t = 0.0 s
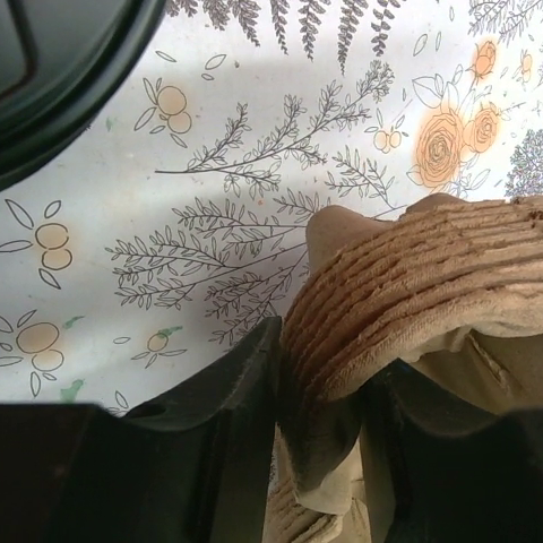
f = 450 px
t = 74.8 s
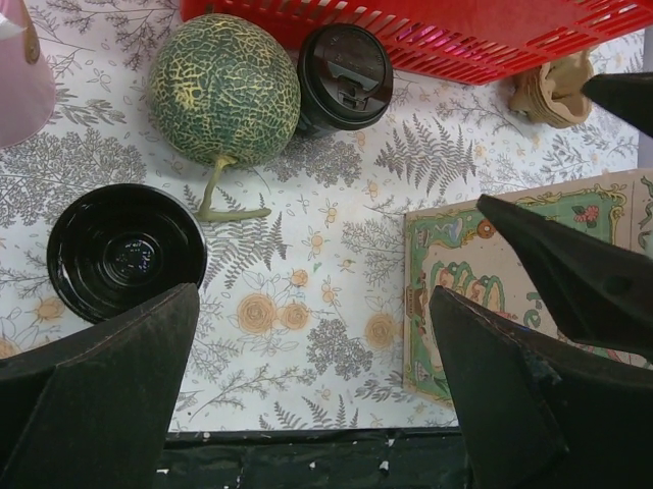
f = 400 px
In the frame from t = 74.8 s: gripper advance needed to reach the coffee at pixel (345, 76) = 24.0 cm
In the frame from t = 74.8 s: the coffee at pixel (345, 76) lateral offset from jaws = right: 2.2 cm
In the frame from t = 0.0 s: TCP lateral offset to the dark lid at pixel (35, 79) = left: 8.2 cm
